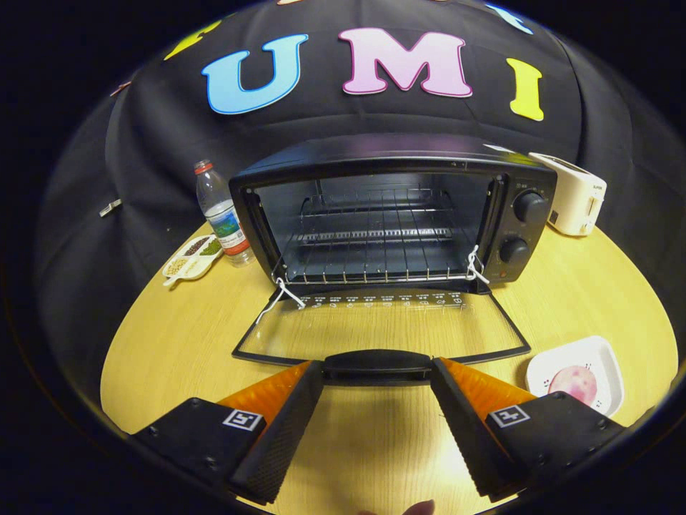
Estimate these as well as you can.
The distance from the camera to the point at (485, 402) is 6.9 cm.
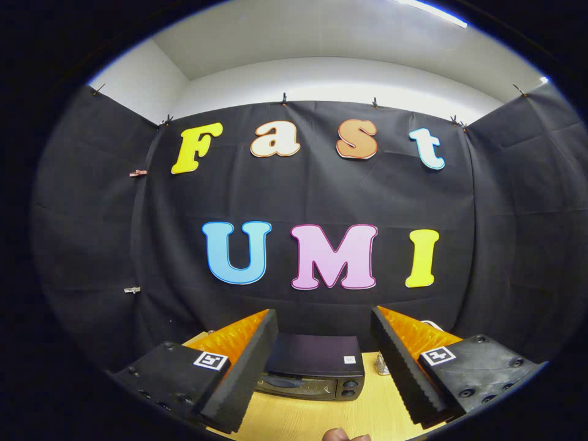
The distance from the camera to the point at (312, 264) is 75.9 cm.
